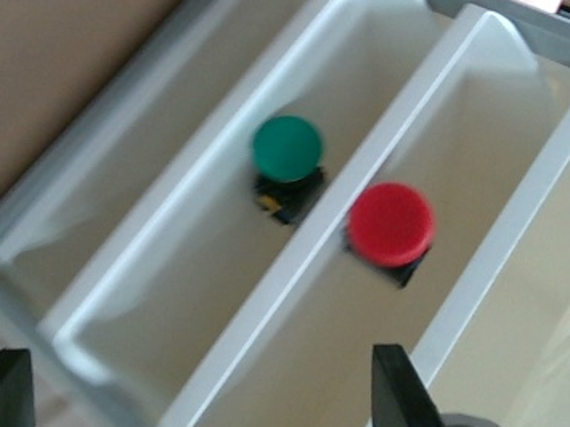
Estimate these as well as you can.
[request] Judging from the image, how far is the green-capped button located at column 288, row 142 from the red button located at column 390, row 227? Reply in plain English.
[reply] Straight line: 7.5 cm.
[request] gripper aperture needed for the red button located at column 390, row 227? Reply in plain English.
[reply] roughly 3.9 cm
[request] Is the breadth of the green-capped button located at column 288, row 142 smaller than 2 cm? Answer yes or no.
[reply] no
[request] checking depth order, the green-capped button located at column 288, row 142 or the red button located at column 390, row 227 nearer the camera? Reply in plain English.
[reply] The red button is the nearer one.
